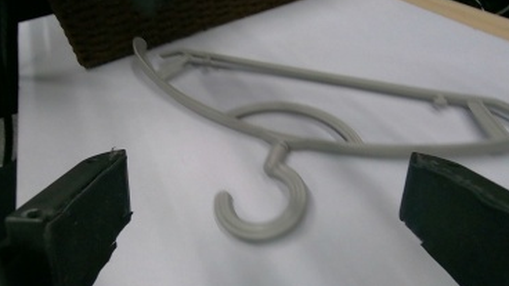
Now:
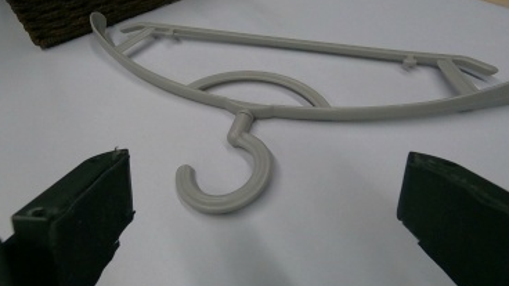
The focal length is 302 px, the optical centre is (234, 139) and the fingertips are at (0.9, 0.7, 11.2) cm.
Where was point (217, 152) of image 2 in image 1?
[254, 181]
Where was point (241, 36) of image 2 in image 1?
[275, 67]
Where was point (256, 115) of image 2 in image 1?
[291, 146]
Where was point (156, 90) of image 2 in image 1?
[195, 115]
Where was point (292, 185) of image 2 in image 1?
[326, 218]
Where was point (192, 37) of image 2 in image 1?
[228, 66]
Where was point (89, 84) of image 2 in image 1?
[130, 106]
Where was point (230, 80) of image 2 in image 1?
[265, 110]
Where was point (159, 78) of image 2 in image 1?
[197, 104]
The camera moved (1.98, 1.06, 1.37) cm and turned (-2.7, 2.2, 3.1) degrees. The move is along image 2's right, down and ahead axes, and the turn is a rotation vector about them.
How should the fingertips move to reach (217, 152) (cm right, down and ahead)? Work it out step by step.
Match in image 1: (254, 181)
Lens distortion: small
Without the rotation = (254, 181) rotated by (2.7, -2.2, -3.1) degrees = (244, 166)
Shift in x = 244 - 217 = 27 px
Pixels from centre = 244 - 234 = 10 px
Depth = (focal length * move right - pixels from centre * move ahead) / shift = (302 * 1.98 - 10 * 1.37) / 27 = (597.96 - 13.7) / 27 = 584.26 / 27 = 21.6 cm
Right of the camera = (x - centre x) * depth / focal length = (217 - 234) * 21.6 / 302 = -1.2 cm
Down from the camera = (y - centre y) * depth / focal length = (152 - 139) * 21.6 / 302 = 0.9 cm
Offset = (right, down, depth) - fingertips = (-1.2, 0.9, 21.6) - (0.9, 0.7, 11.2) = (-2.1, 0.2, 10.4) cm
Would closing now pinch that exact spot? no
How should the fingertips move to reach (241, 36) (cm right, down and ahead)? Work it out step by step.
Match in image 1: (275, 67)
Lens distortion: small
Without the rotation = (275, 67) rotated by (2.7, -2.2, -3.1) degrees = (259, 50)
Shift in x = 259 - 241 = 18 px
Pixels from centre = 259 - 234 = 25 px
Depth = (focal length * move right - pixels from centre * move ahead) / shift = (302 * 1.98 - 25 * 1.37) / 18 = (597.96 - 34.25) / 18 = 563.71 / 18 = 31.3 cm
Right of the camera = (x - centre x) * depth / focal length = (241 - 234) * 31.3 / 302 = 0.7 cm
Down from the camera = (y - centre y) * depth / focal length = (36 - 139) * 31.3 / 302 = -10.7 cm
Offset = (right, down, depth) - fingertips = (0.7, -10.7, 31.3) - (0.9, 0.7, 11.2) = (-0.2, -11.4, 20.1) cm
Would closing now pinch that exact spot? no
